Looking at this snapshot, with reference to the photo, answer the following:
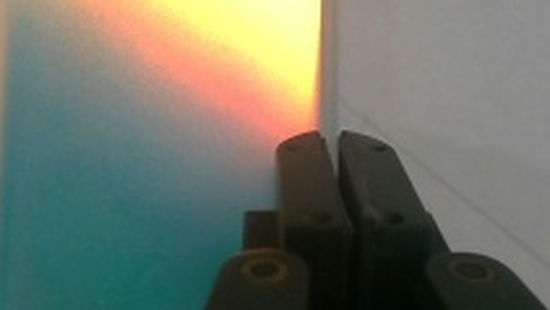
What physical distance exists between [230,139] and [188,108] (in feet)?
0.035

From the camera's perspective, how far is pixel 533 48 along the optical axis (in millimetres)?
121

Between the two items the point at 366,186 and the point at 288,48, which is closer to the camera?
the point at 366,186

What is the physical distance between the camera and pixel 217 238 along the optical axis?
4.10 inches

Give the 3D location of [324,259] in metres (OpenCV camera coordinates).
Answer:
(0.007, 0.014, 0.077)

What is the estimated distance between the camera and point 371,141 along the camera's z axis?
0.098 metres

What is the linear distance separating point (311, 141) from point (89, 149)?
0.145 feet

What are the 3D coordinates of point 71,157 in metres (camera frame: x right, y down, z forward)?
(-0.040, 0.001, 0.111)

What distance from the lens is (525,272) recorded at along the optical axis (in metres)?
0.115

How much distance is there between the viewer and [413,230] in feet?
0.245

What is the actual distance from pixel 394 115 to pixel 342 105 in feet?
0.047

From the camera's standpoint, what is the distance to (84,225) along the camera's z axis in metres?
0.108

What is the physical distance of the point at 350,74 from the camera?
0.394ft

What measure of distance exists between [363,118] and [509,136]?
1.21 inches

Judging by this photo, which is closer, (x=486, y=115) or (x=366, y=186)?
(x=366, y=186)

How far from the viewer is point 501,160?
11.9cm

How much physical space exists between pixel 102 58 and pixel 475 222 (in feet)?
0.274

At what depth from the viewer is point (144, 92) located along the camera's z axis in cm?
11.1

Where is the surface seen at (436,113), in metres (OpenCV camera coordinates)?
(0.035, -0.009, 0.122)

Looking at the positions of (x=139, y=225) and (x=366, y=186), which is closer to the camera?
(x=366, y=186)

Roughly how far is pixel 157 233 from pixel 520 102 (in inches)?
3.12
